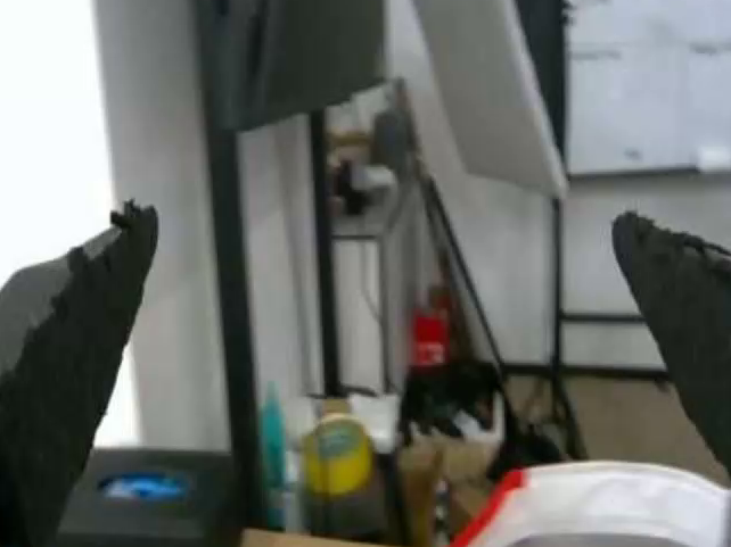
Operator: How far is it from the surface at [730, 11] over to the surface at [484, 273] in meters?
Robot: Approx. 1.46 meters.
Operator: Could you work out the distance between the surface at [282, 381] and the surface at [493, 316] in meters?
Robot: Approx. 1.93 meters.
Operator: Has the surface at [530, 292] got more than 1 meter of space between it and the camera?
Robot: Yes.
